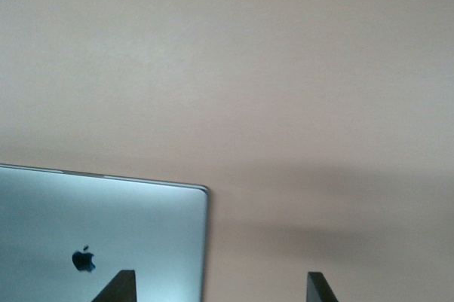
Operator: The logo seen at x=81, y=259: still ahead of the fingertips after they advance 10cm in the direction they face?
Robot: yes
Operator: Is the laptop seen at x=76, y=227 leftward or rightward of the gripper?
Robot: left
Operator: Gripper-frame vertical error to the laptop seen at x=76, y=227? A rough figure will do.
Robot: 0.03m down
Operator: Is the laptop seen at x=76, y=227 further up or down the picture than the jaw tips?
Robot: up
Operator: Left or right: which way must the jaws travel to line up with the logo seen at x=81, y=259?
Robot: left
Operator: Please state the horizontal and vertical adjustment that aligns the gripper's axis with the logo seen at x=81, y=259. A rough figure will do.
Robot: 0.19m left, then 0.07m down
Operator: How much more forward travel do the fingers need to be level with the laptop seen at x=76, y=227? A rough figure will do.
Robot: ~0.19m
